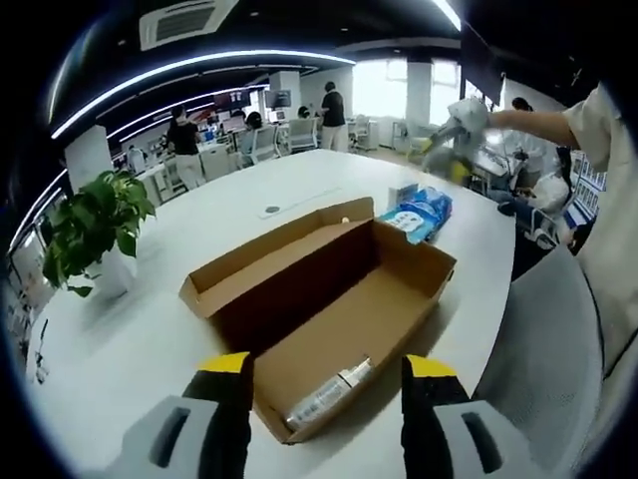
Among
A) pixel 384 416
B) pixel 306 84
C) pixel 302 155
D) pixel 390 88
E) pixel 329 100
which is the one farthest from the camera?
pixel 306 84

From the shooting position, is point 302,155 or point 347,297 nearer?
point 347,297

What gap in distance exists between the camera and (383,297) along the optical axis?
0.322 meters

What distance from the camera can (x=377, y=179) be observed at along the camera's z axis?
74.2 centimetres

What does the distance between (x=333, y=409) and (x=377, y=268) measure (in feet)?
0.854

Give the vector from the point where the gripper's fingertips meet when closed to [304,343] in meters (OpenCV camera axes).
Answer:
(-0.031, 0.062, 0.143)

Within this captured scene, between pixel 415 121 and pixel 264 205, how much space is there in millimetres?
4589

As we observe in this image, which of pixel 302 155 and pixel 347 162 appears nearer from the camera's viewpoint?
pixel 347 162

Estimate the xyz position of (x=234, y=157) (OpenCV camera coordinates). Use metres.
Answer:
(-1.362, -1.484, 2.549)

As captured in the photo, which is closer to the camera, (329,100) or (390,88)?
(329,100)

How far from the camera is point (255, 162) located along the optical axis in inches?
91.10

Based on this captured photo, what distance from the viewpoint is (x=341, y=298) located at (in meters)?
0.325

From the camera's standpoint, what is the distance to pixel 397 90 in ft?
10.984

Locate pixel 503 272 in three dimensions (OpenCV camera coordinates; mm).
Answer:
(387, 28, 346)

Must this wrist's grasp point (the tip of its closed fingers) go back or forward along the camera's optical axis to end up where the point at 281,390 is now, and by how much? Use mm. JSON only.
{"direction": "forward", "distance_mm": 92}

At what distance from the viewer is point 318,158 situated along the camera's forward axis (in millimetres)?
1018

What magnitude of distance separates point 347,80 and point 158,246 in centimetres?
568.2

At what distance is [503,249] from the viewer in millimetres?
406

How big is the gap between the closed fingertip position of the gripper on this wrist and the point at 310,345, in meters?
0.157

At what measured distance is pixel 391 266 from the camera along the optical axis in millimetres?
354

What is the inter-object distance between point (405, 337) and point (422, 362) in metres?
0.110

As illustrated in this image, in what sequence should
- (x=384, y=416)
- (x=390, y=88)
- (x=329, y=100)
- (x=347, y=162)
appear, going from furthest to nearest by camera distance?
(x=390, y=88)
(x=329, y=100)
(x=347, y=162)
(x=384, y=416)

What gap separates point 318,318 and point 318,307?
19mm

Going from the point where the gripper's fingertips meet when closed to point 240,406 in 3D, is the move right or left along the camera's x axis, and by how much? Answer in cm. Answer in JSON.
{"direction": "left", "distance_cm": 3.5}

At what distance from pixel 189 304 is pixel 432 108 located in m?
4.948

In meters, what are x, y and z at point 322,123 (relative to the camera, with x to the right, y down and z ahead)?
(-0.114, -2.329, 3.033)

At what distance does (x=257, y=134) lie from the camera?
2071 millimetres
